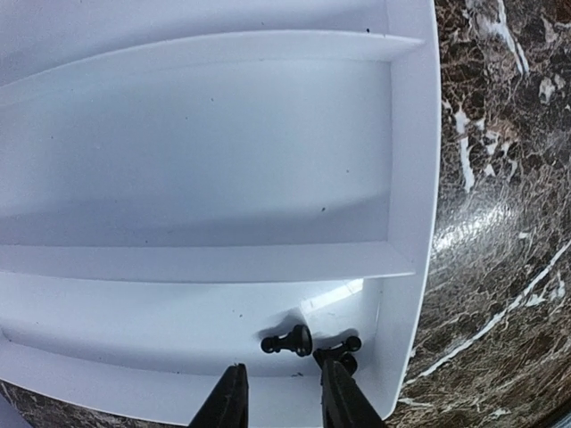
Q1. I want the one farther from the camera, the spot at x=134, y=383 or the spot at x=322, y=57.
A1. the spot at x=134, y=383

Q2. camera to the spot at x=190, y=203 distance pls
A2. ~12.6 cm

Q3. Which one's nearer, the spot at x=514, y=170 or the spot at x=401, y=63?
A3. the spot at x=401, y=63

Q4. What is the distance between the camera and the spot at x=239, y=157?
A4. ~12.1 cm

